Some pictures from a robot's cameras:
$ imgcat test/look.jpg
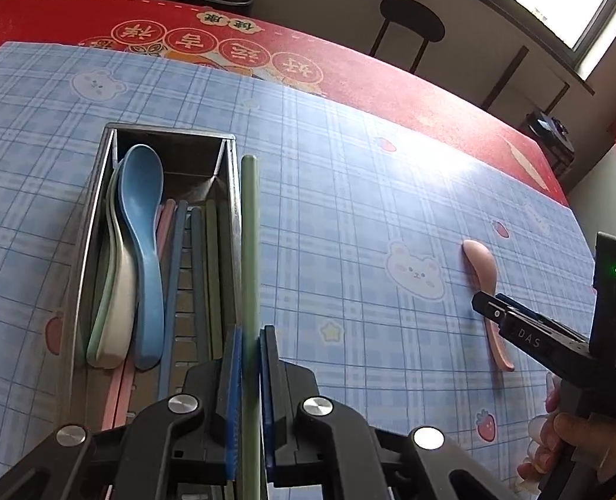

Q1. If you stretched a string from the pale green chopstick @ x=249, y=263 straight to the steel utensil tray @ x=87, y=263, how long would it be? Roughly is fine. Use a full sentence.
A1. In the real scene, the pale green chopstick @ x=249, y=263 and the steel utensil tray @ x=87, y=263 are separated by 10cm, point to point.

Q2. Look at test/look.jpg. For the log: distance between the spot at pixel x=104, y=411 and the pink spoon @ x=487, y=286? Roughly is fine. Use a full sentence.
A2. The real-world distance between the spot at pixel x=104, y=411 and the pink spoon @ x=487, y=286 is approximately 33cm.

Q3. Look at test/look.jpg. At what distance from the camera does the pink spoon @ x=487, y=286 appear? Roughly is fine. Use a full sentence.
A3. From where the picture was taken, the pink spoon @ x=487, y=286 is about 32cm away.

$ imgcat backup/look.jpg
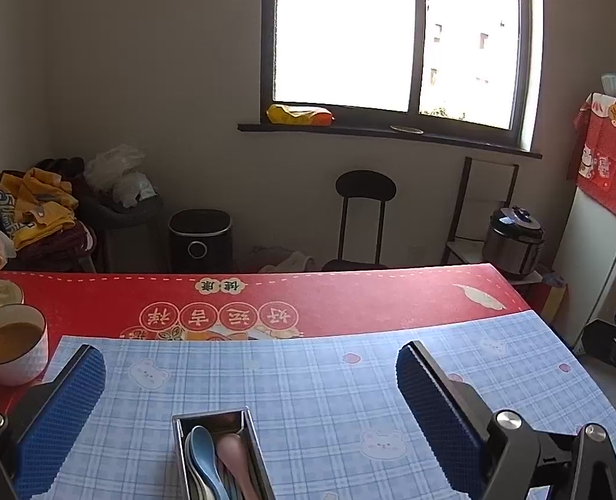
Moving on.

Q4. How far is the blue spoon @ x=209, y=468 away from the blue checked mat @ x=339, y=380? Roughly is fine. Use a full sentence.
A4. Between the blue spoon @ x=209, y=468 and the blue checked mat @ x=339, y=380, the distance is 24cm.

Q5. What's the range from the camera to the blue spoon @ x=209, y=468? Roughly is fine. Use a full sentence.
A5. The range from the camera to the blue spoon @ x=209, y=468 is 35cm.

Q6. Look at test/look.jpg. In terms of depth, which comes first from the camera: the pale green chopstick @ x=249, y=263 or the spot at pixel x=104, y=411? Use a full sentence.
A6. In the comparison between the pale green chopstick @ x=249, y=263 and the spot at pixel x=104, y=411, the closer to the camera is the pale green chopstick @ x=249, y=263.

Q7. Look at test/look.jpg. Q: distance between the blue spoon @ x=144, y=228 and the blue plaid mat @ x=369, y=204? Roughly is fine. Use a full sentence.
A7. A string stretched from the blue spoon @ x=144, y=228 to the blue plaid mat @ x=369, y=204 would measure 20cm.

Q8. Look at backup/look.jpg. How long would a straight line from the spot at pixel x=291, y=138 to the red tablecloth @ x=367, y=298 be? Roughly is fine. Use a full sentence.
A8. The vector from the spot at pixel x=291, y=138 to the red tablecloth @ x=367, y=298 has a length of 83cm.

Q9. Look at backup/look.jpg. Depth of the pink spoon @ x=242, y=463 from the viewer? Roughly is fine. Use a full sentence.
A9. The distance between the lens and the pink spoon @ x=242, y=463 is 37cm.

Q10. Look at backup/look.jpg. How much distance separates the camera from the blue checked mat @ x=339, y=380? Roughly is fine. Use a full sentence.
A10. Measured from the camera, the blue checked mat @ x=339, y=380 is 53cm away.

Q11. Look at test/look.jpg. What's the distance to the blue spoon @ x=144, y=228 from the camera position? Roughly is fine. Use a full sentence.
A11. Measured from the camera, the blue spoon @ x=144, y=228 is 21cm away.

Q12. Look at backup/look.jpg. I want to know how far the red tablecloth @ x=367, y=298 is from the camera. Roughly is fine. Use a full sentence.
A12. From the lens, the red tablecloth @ x=367, y=298 is about 73cm away.

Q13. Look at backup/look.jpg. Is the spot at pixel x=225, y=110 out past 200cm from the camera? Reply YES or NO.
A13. NO

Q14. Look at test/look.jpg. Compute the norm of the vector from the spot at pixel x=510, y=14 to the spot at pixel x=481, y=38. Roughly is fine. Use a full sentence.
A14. The straight-line distance between the spot at pixel x=510, y=14 and the spot at pixel x=481, y=38 is 18cm.

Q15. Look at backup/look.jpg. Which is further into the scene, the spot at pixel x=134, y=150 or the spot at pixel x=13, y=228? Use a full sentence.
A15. Of the pair the spot at pixel x=134, y=150 and the spot at pixel x=13, y=228, the one farther out is the spot at pixel x=134, y=150.

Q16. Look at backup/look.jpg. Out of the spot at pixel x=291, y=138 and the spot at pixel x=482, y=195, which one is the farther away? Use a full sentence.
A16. Looking at the spot at pixel x=291, y=138 and the spot at pixel x=482, y=195, the one further back is the spot at pixel x=482, y=195.

